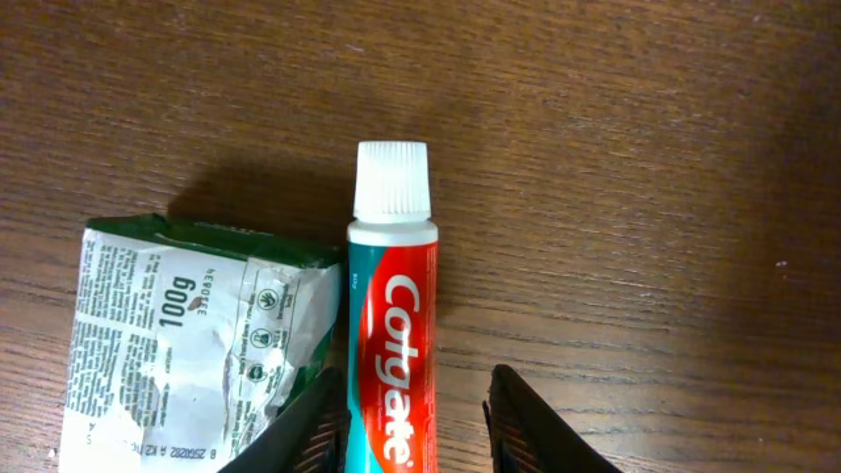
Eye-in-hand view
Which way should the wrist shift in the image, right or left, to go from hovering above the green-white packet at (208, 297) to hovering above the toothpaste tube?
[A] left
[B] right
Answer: [B]
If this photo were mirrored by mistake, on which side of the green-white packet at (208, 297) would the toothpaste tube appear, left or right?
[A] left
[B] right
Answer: [A]
